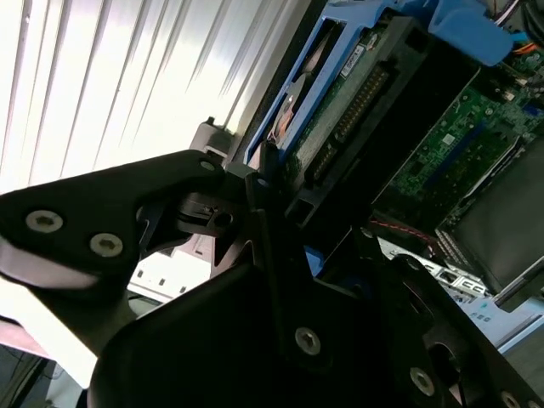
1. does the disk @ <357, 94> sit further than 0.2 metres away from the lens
No
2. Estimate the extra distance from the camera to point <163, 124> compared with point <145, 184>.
0.359 metres
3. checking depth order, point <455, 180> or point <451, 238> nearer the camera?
Point <455, 180>
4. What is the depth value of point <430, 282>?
0.117 metres
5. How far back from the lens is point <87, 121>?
0.448 metres
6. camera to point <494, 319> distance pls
0.595 metres
